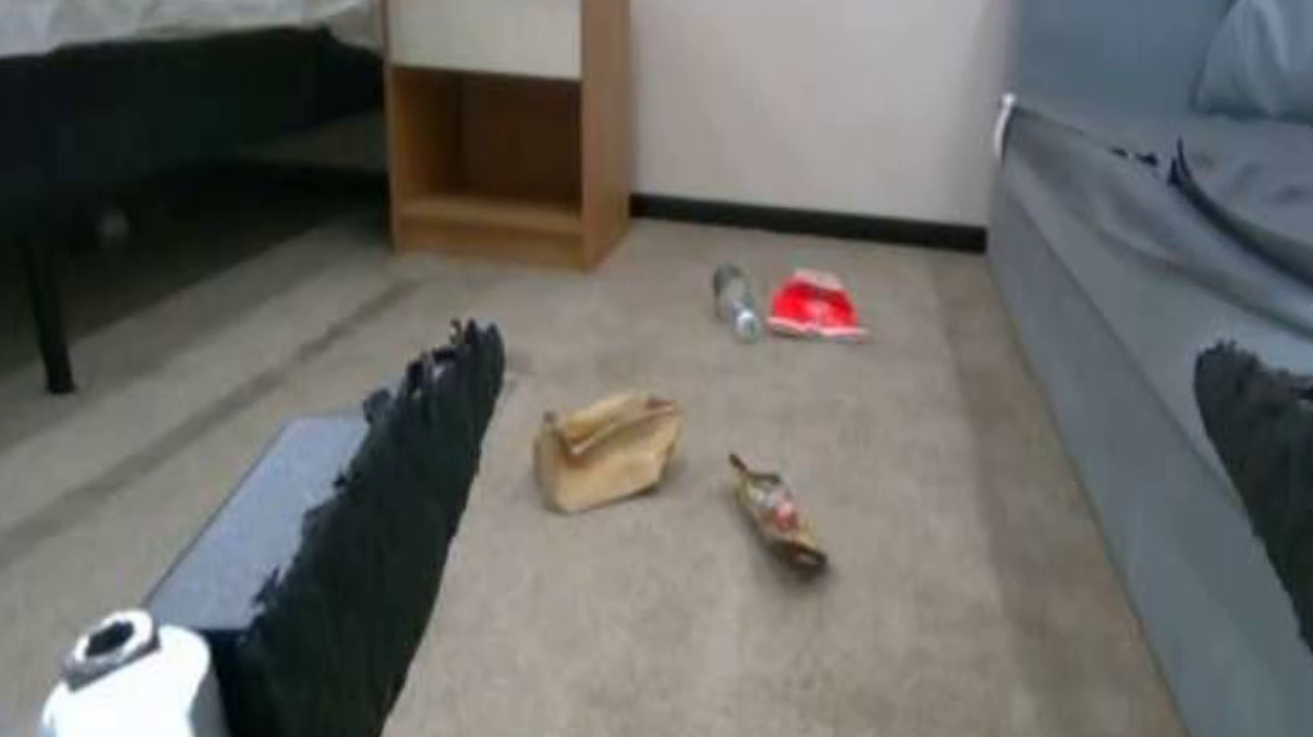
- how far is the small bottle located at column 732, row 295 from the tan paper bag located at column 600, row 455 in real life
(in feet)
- Estimated: 1.7 feet.
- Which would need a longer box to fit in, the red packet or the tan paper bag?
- I think the tan paper bag.
